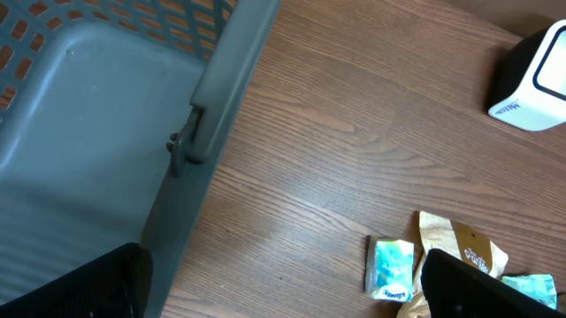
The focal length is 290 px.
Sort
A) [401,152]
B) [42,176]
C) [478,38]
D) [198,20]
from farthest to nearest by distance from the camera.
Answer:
[478,38] > [401,152] > [42,176] > [198,20]

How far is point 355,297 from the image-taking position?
374 millimetres

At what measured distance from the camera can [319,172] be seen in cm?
39.0

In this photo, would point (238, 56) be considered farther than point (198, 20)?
No

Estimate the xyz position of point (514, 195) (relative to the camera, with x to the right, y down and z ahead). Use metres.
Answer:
(0.339, 0.052, 0.419)

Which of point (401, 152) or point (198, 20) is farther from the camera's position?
point (401, 152)

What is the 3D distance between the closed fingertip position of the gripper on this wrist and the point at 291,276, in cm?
29.6

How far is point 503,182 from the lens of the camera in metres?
0.42

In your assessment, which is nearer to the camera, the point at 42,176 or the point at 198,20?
the point at 198,20

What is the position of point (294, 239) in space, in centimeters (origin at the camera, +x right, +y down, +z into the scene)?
(1.3, 10.4, 37.5)

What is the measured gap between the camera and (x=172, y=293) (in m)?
0.35

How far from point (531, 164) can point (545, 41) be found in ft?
0.57

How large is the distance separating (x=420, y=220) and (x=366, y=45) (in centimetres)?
26.2

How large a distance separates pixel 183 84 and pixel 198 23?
0.09 meters

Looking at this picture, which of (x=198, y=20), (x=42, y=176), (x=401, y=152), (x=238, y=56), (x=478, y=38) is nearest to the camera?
(x=238, y=56)

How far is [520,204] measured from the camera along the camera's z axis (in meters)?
0.42

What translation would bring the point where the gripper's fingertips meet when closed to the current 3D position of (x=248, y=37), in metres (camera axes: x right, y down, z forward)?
(-0.013, -0.080, 0.014)

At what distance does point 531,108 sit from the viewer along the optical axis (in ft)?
1.26

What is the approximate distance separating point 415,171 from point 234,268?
27.9cm

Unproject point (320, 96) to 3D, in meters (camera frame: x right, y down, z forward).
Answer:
(0.051, -0.089, 0.406)

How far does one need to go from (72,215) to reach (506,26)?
0.67 meters

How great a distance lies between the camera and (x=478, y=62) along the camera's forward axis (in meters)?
0.44

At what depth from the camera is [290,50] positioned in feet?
1.34

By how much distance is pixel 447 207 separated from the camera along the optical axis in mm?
404

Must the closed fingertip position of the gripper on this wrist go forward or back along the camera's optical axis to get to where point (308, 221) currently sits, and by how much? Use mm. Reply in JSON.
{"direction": "forward", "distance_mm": 285}

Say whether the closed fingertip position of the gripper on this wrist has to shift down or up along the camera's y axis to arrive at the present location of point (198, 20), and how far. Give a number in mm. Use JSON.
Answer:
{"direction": "up", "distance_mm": 172}

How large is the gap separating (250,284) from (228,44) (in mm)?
324
